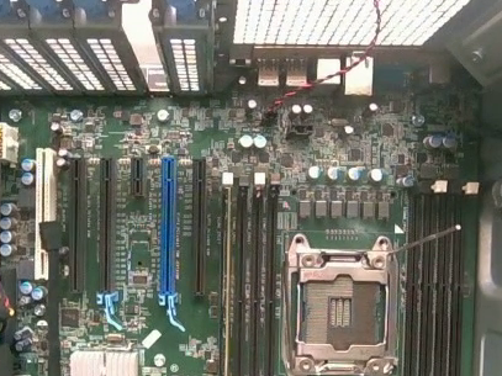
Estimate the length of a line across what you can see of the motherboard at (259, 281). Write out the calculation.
Actual size ~ 30.4 cm
Endpoints: (20, 288), (472, 276)
Size in pixels = sqrt((472 - 20)**2 + (288 - 276)**2) = 452 px
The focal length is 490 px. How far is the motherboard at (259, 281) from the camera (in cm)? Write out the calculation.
Distance from the camera = focal length * actual size / size in pixels = 490 * 30.4 / 452 = 33.0 cm
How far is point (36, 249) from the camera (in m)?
0.316
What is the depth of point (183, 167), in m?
0.327
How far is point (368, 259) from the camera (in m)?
0.322
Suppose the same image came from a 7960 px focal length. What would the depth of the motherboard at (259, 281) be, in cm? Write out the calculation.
Distance from the camera = focal length * actual size / size in pixels = 7960 * 30.4 / 452 = 535.4 cm
